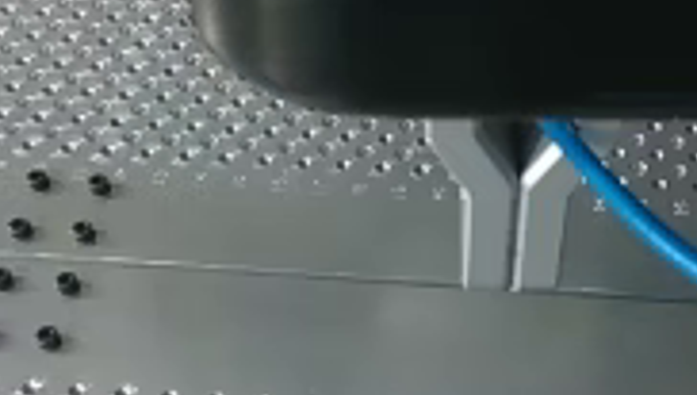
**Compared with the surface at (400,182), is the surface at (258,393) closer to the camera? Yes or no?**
yes

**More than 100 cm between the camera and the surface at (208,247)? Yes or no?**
no

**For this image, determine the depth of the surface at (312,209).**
57.1 cm

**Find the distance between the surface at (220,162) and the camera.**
59.3 cm

